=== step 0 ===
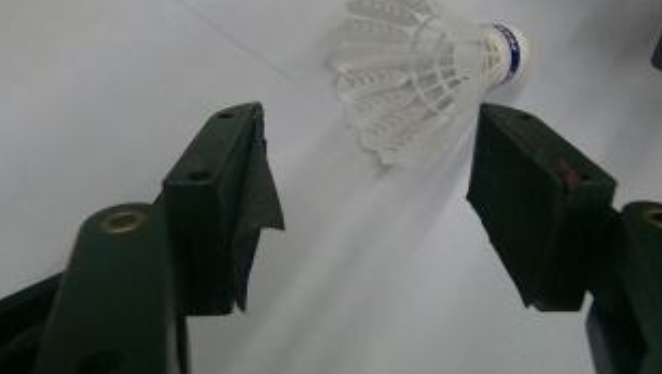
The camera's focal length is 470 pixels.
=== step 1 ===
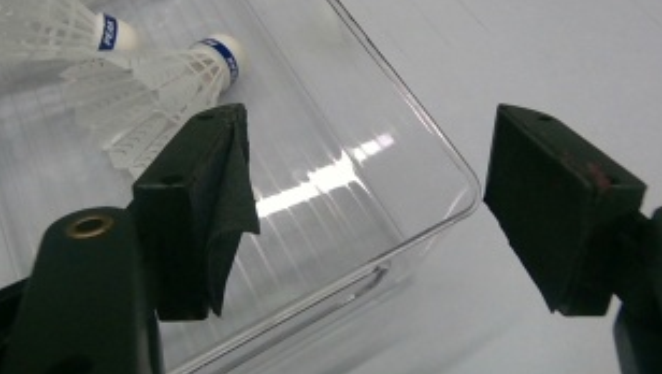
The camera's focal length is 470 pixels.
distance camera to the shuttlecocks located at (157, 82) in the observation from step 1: 17.6 cm.
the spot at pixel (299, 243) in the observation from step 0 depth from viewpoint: 17.0 cm.
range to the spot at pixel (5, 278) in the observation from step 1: 19.5 cm.
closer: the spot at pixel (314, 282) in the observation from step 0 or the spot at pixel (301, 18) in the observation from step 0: The spot at pixel (314, 282) in the observation from step 0.
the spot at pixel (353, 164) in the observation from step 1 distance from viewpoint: 23.5 cm.
